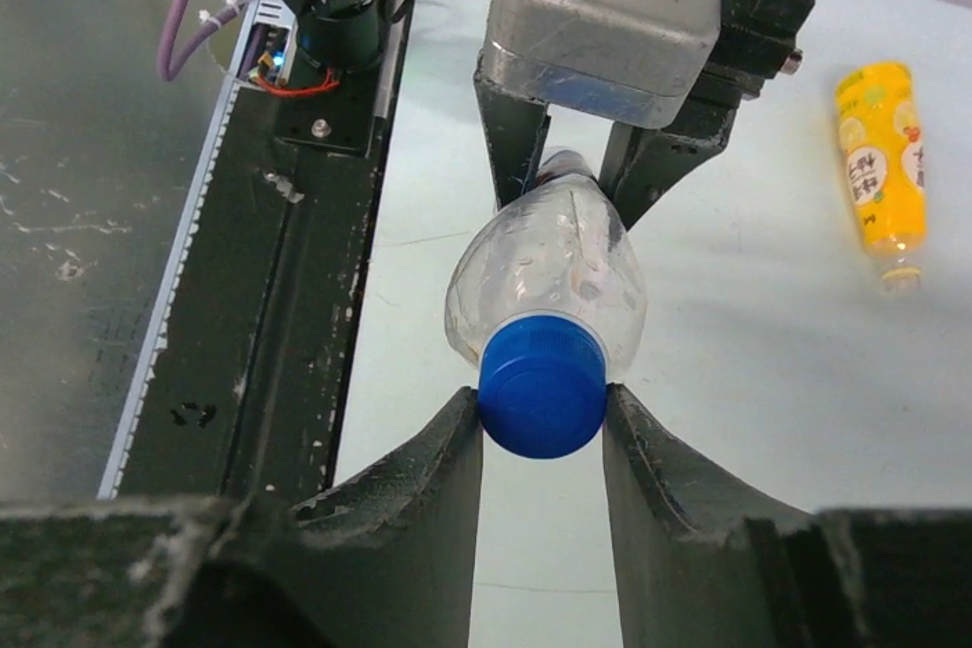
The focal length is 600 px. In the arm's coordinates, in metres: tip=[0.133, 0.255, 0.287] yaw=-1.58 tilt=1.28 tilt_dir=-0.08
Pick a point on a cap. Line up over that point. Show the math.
Cap: pixel (543, 384)
Going straight down, the gripper lands at: (541, 396)
Offset right in the picture ≈ -0.003 m
Offset up in the picture ≈ -0.002 m
Picture right, in the arm's axes = (cos(yaw), sin(yaw)) = (cos(-1.58), sin(-1.58)) = (-0.009, -1.000)
Picture up, in the arm's axes = (-sin(yaw), cos(yaw)) = (1.000, -0.009)
Move = offset right × picture right + offset up × picture up = -0.003 × (-0.009, -1.000) + (-0.002) × (1.000, -0.009) = (-0.002, 0.003) m
Goal = tip + move = (0.133, 0.255) + (-0.002, 0.003) = (0.131, 0.258) m
Length of the move = √((-0.002)² + 0.003²) = 0.004 m
Already lined up (within 0.02 m)? 0.004 < 0.02, so yes
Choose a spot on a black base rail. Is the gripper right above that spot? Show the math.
Black base rail: pixel (299, 241)
Going straight down, the gripper lands at: (541, 396)
Offset right in the picture ≈ -0.127 m
Offset up in the picture ≈ 0.185 m
Picture right, in the arm's axes = (cos(yaw), sin(yaw)) = (cos(-1.58), sin(-1.58)) = (-0.009, -1.000)
Picture up, in the arm's axes = (-sin(yaw), cos(yaw)) = (1.000, -0.009)
Move = offset right × picture right + offset up × picture up = -0.127 × (-0.009, -1.000) + 0.185 × (1.000, -0.009) = (0.186, 0.125) m
Goal = tip + move = (0.133, 0.255) + (0.186, 0.125) = (0.319, 0.380) m
Length of the move = √(0.186² + 0.125²) = 0.224 m
Lined up (within 0.02 m)? 0.224 ≥ 0.02, so no
